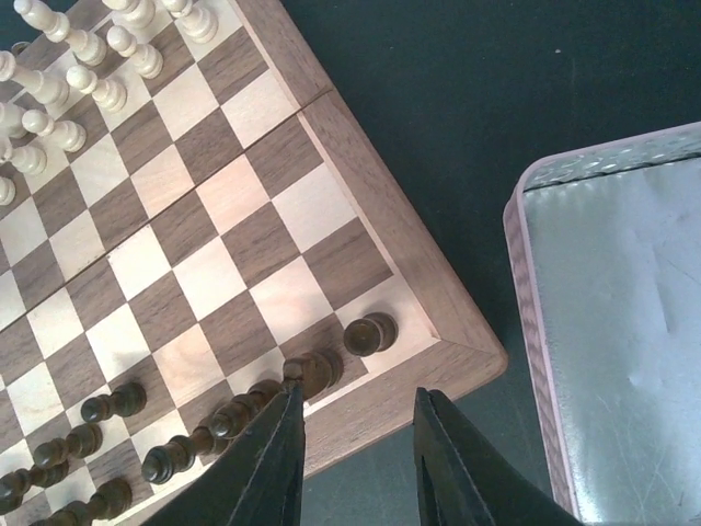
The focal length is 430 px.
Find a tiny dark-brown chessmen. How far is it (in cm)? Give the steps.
Position in the image: (370, 332)
Edges: (362, 316), (377, 350)
Size in the image = sqrt((377 - 362)^2 + (350 - 316)^2) = 37 px
Actual size: about 1.3 cm
Depth = focal length * actual size / size in the image = 430 * 1.3 / 37 = 15.1 cm
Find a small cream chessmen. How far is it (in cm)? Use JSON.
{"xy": [75, 72], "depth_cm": 20.3}
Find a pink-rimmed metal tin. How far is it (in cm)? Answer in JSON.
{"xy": [613, 328], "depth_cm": 17.6}
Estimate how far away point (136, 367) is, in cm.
21.1
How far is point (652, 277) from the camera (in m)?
0.17
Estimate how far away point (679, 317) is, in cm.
17.1
